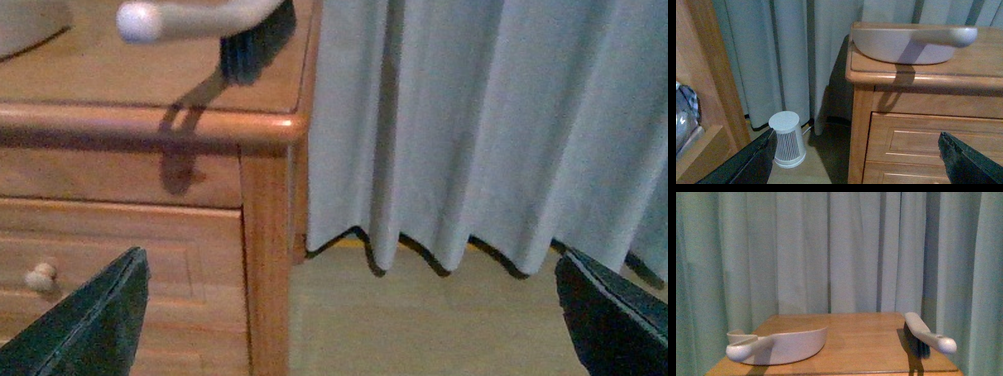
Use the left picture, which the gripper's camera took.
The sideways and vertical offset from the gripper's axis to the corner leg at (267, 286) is 0.047 meters left and 0.271 meters down.
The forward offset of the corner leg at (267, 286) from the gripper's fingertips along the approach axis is 0.266 meters.
